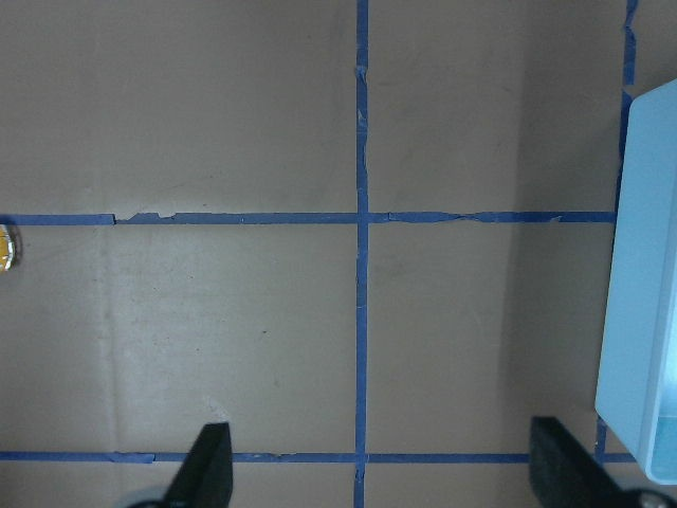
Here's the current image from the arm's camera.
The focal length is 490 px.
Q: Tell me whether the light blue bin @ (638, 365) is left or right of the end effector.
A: right
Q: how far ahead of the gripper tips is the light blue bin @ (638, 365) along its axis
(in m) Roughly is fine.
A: 0.23 m
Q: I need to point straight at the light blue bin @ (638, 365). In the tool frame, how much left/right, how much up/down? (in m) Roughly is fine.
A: right by 0.23 m, down by 0.06 m
